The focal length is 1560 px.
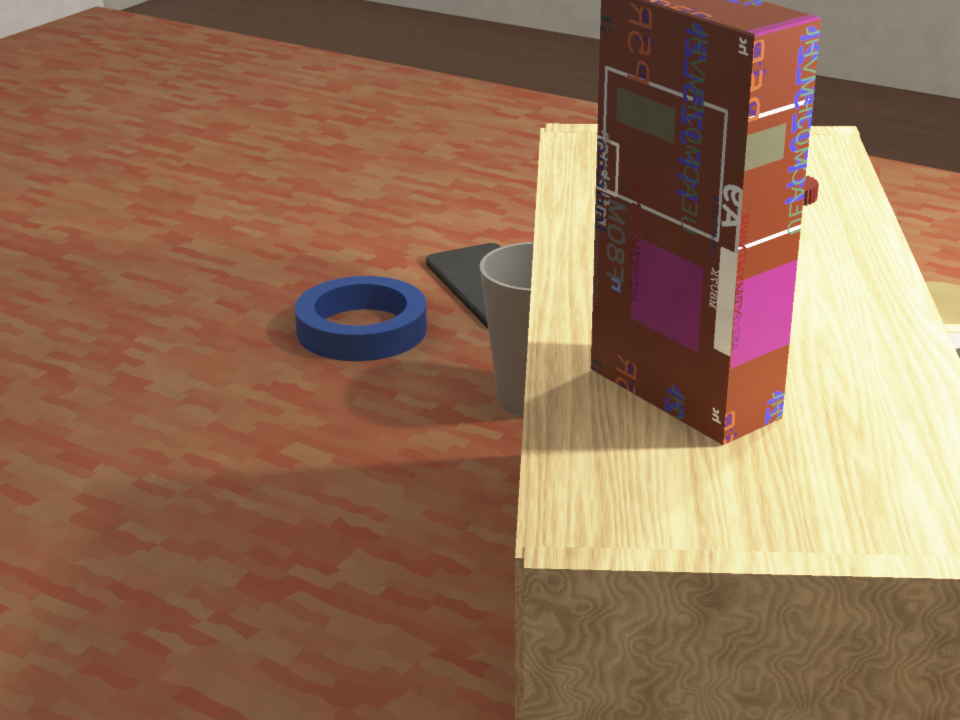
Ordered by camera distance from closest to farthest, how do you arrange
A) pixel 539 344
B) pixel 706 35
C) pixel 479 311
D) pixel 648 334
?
pixel 706 35 → pixel 648 334 → pixel 539 344 → pixel 479 311

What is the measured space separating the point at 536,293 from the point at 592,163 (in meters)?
0.181

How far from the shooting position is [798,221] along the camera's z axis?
0.626 meters

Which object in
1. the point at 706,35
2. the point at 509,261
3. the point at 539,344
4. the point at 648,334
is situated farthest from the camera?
the point at 509,261

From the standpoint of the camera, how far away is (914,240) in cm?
143.3

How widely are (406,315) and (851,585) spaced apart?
2.363ft

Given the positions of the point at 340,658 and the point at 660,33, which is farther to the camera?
the point at 340,658

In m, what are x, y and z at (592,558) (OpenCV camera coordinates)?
(0.042, 0.074, 0.583)

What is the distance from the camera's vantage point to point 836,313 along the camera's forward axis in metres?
0.759

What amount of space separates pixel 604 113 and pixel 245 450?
1.803 feet

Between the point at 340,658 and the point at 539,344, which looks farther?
the point at 340,658

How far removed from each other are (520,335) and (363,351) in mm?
167

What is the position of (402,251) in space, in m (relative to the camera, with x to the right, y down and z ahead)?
(-0.071, -0.099, 1.423)

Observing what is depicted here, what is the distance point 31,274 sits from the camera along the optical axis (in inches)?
54.61

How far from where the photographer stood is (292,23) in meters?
4.878

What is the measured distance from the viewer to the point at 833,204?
0.878 m

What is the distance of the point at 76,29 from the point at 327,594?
129.6 centimetres

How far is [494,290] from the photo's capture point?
1.113m

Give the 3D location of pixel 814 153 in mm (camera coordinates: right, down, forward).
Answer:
(203, -126, 947)

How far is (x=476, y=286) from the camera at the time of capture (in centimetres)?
133.8

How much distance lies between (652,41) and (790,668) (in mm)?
249

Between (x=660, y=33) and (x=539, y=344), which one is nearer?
(x=660, y=33)

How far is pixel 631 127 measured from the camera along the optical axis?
0.638 metres
